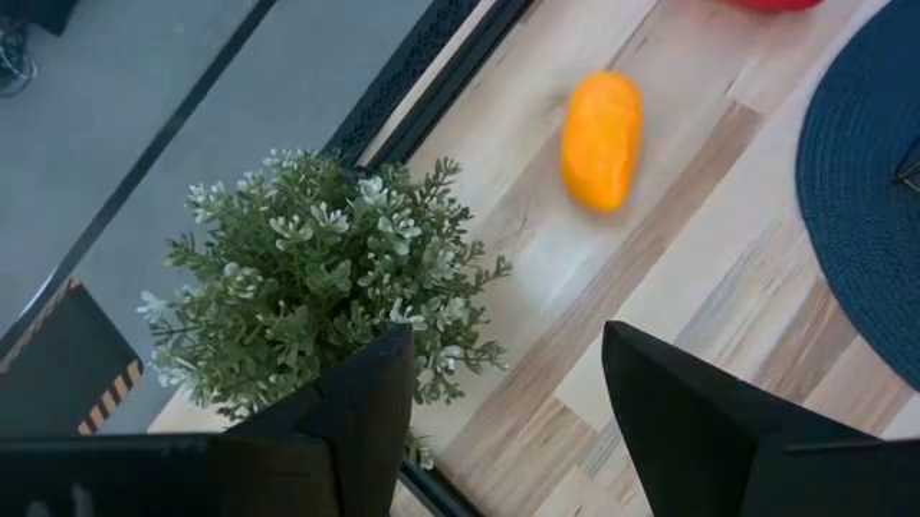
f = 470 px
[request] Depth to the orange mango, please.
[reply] Approx. 0.339m
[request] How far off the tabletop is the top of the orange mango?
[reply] Approx. 0.049m
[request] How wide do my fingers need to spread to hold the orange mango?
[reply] Approx. 0.057m
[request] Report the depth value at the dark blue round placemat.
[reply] Approx. 0.337m
